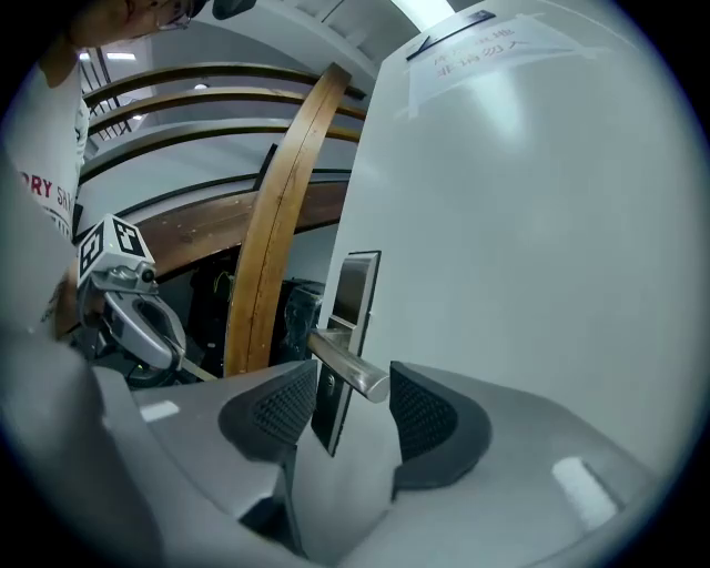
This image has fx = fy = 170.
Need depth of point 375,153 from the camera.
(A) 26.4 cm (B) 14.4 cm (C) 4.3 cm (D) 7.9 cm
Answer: A
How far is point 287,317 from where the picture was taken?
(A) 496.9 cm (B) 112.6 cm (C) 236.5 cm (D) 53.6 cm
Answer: B
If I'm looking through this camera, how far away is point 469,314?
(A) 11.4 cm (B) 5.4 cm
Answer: A
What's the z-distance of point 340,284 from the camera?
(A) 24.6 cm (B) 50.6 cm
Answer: A
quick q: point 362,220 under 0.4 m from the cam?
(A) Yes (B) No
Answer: A
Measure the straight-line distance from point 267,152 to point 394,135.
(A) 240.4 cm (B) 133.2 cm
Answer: A
